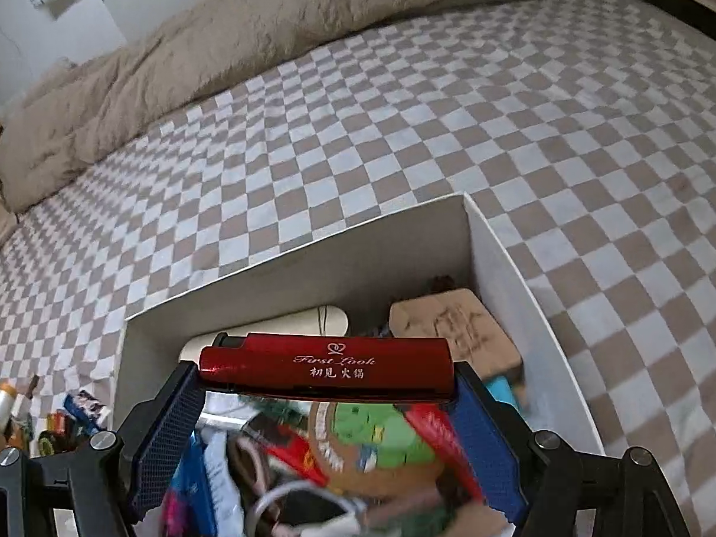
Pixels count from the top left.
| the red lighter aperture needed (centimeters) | 2.0 |
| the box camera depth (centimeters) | 23.8 |
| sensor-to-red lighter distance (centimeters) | 10.7 |
